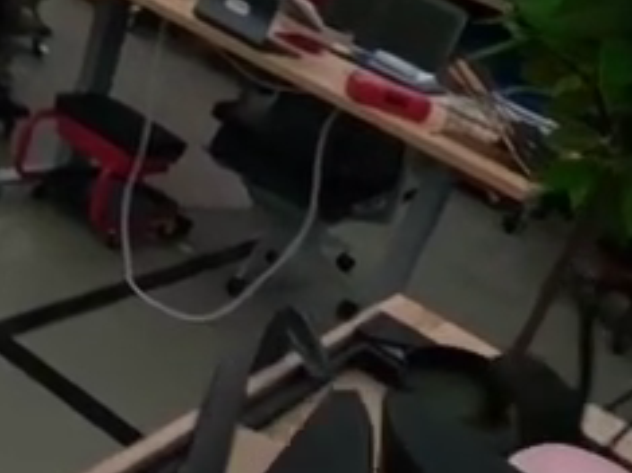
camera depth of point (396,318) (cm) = 83.4
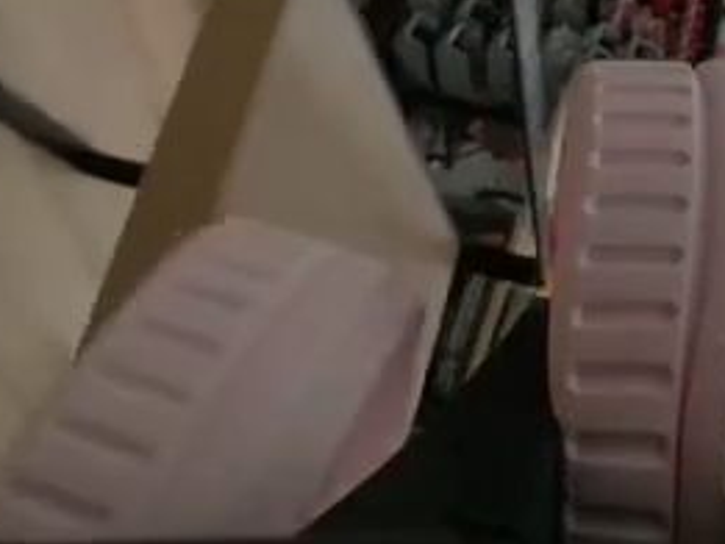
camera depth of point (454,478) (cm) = 6.8
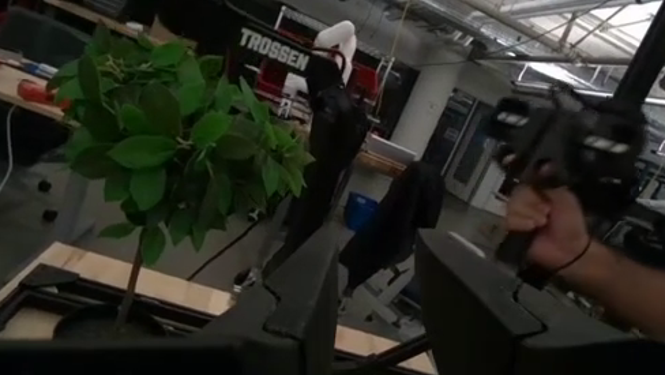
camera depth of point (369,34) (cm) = 516.9
